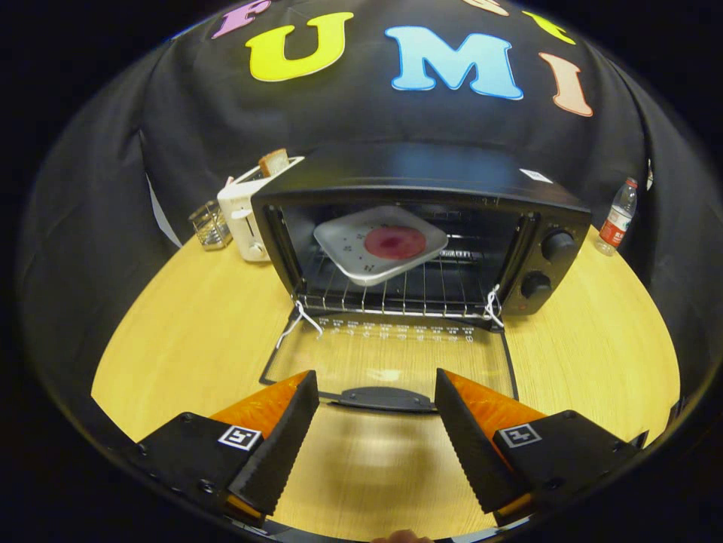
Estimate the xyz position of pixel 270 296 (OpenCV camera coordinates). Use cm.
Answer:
(-14.0, 4.2, 35.4)

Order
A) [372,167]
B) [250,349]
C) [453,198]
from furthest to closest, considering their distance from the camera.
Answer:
[250,349] > [372,167] > [453,198]

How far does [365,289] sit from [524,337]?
226mm

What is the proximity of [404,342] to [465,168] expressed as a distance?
0.781 feet

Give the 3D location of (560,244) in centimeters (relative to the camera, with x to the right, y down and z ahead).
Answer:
(18.8, -3.0, 17.1)

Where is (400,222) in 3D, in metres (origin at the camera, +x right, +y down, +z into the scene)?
(0.056, -0.081, 0.345)

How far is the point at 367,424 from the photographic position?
19.3 cm

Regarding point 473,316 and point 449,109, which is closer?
point 473,316

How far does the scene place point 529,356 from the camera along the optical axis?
0.232 m

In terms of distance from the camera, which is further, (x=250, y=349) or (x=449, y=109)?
(x=449, y=109)

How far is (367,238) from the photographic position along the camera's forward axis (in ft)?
1.052

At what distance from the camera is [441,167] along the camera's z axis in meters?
0.222

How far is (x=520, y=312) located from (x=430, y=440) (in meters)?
0.212

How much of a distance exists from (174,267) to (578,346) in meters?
0.794

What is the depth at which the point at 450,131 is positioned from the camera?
496mm

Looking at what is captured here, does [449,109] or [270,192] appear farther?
[449,109]

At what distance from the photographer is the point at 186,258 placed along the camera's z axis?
472 mm

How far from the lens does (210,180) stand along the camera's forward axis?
0.640 m

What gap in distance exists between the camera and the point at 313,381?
5.51 inches

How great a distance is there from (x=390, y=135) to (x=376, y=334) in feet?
1.799

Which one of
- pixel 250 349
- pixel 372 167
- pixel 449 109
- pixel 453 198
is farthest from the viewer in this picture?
pixel 449 109

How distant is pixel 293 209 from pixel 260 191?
0.053m

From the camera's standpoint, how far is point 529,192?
17.2 centimetres
